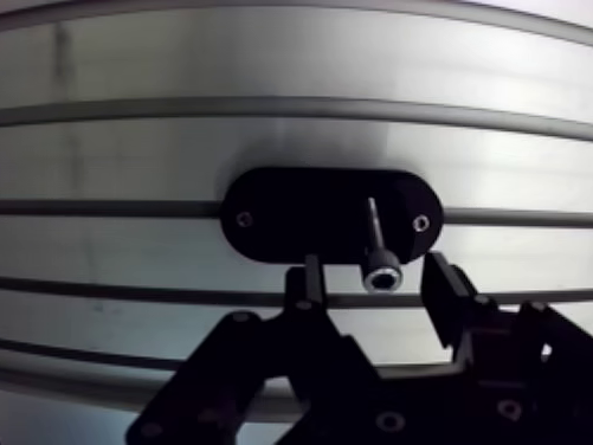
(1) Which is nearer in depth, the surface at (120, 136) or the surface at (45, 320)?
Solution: the surface at (120, 136)
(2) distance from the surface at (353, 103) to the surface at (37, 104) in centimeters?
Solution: around 15.4 centimeters
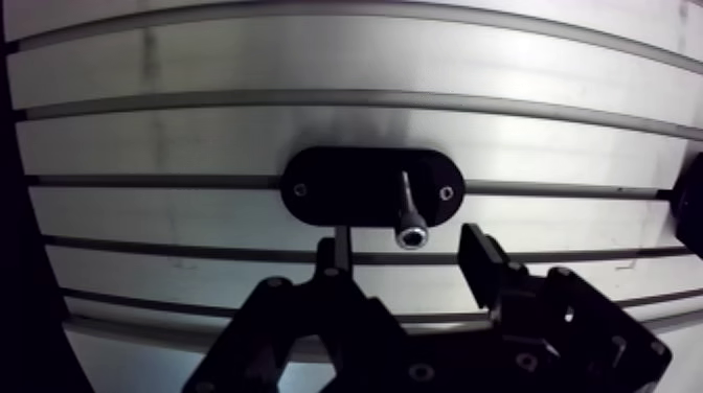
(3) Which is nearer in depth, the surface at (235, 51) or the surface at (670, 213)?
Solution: the surface at (235, 51)
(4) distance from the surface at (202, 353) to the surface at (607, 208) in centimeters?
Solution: around 31.2 centimeters
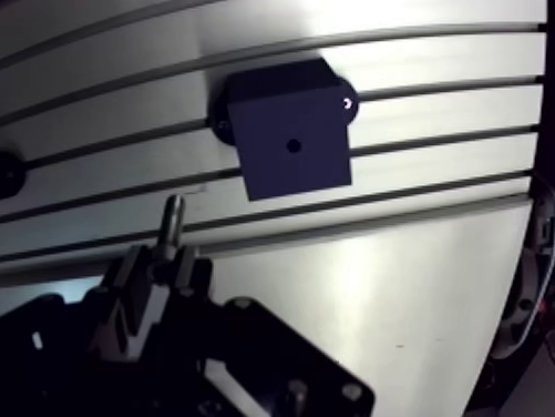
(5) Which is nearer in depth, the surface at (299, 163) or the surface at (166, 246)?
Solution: the surface at (166, 246)
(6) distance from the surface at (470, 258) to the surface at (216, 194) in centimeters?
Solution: around 27.9 centimeters
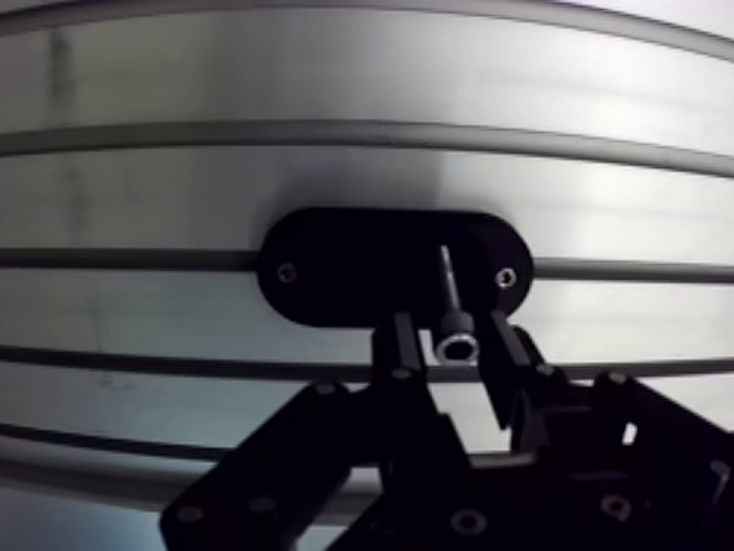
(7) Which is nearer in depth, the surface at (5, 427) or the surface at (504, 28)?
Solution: the surface at (504, 28)
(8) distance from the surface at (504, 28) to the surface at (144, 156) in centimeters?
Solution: around 14.0 centimeters
